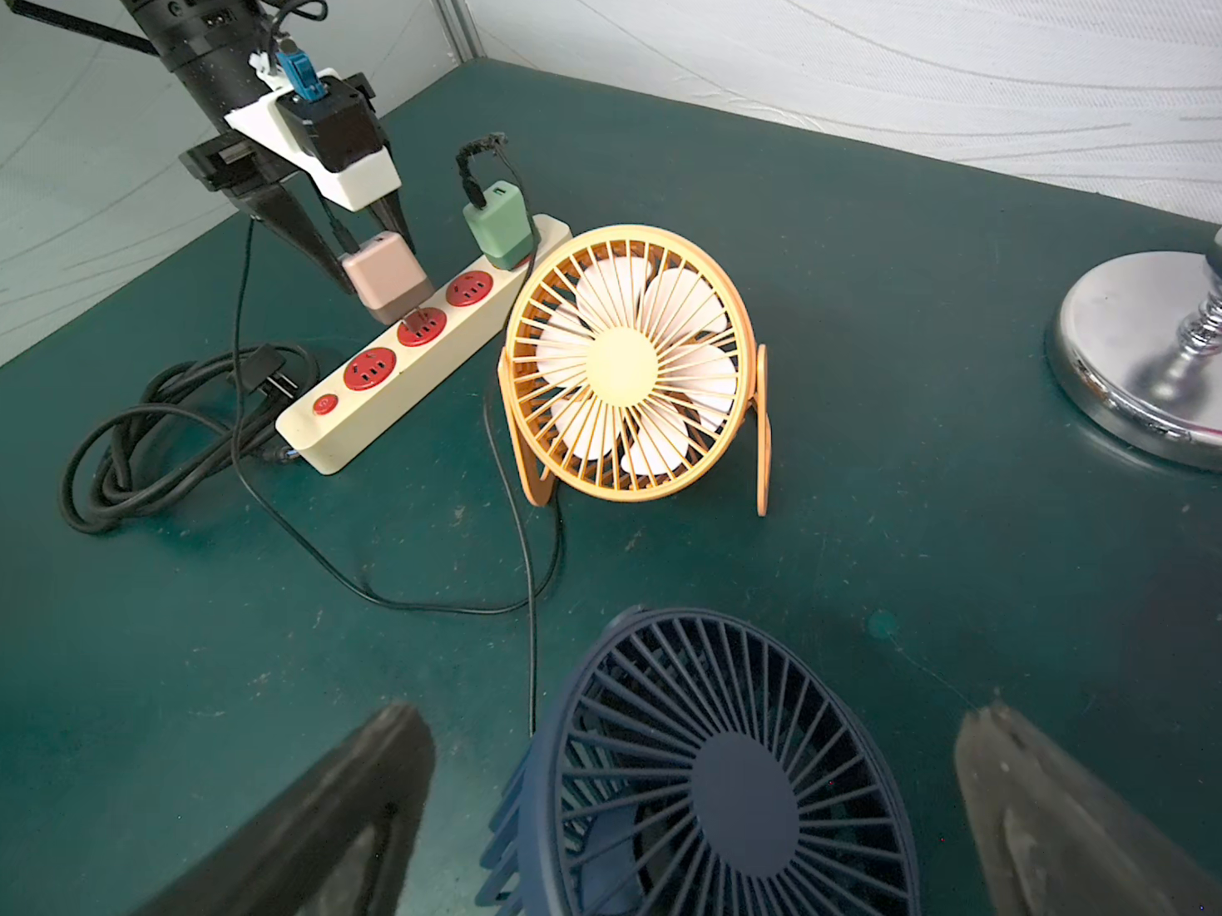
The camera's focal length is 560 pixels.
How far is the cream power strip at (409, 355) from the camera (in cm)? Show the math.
Real size ≈ 19.4 cm
Edge pixels: (298, 451), (511, 270)
Size in pixels = √((511 - 298)² + (451 - 270)²) = 280 px
Depth = focal length · real size / size in pixels = 560 · 19.4 / 280 = 38.8 cm
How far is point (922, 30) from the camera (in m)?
0.453
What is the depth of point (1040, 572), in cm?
29.3
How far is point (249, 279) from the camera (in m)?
0.545
